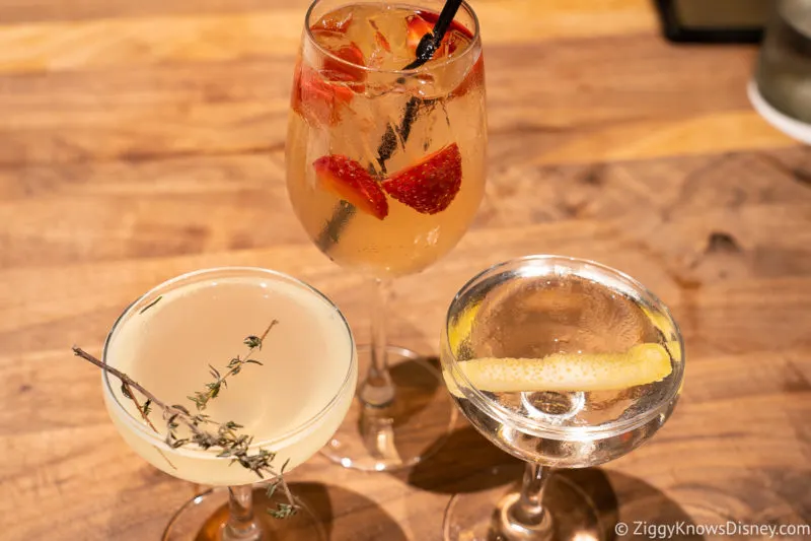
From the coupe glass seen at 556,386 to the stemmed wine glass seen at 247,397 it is 5 inches.
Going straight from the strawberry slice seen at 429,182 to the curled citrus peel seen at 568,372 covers 4 inches.
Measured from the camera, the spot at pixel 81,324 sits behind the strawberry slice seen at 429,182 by 4 inches.
